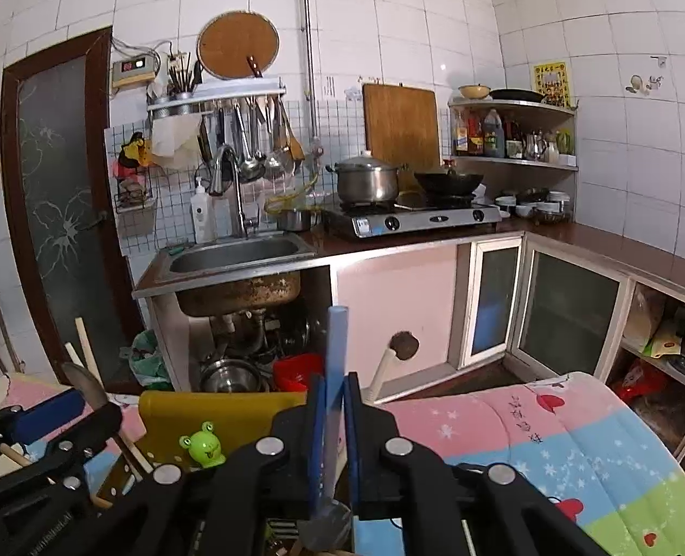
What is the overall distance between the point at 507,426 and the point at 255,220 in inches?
52.07

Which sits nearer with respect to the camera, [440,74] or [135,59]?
[135,59]

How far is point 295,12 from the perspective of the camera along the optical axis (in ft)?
4.059

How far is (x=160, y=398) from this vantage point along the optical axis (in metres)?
0.172

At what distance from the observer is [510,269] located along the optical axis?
1.383 m

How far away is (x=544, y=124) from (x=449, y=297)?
1219mm

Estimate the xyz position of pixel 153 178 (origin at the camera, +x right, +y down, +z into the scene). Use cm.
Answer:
(-82.6, -45.1, 125.6)

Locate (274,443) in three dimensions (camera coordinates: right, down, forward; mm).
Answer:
(-17, 41, 75)

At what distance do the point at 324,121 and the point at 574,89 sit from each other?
56.75 inches

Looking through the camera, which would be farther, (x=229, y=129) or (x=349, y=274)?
(x=229, y=129)

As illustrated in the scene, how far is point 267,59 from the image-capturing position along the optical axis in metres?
1.264

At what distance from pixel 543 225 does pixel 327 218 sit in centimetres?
108.3

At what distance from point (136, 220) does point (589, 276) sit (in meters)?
1.920

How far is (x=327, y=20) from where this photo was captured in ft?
4.281

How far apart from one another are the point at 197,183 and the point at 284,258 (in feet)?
2.088

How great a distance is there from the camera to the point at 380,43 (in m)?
1.435

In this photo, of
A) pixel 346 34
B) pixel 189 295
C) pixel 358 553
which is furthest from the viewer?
pixel 346 34

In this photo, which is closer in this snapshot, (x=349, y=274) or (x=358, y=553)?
(x=358, y=553)

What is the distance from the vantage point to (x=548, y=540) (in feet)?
0.137

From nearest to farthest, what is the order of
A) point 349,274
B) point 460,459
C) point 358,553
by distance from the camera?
point 358,553
point 460,459
point 349,274

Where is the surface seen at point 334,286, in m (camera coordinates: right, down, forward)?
(-0.024, 0.029, 1.081)

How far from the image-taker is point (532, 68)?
60.34 inches

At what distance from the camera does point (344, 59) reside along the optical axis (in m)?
1.402
